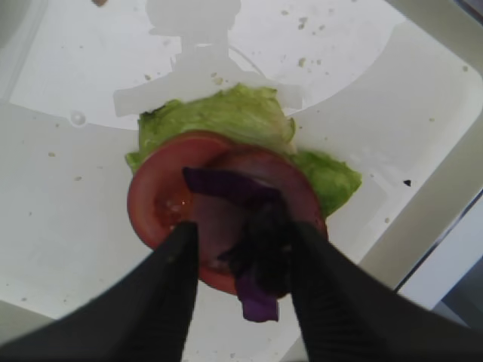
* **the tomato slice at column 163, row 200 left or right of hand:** Left
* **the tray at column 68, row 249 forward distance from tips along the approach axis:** 0.065 m
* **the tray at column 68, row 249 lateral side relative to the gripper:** Left
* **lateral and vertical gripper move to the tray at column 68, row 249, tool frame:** Left by 0.092 m; down by 0.044 m
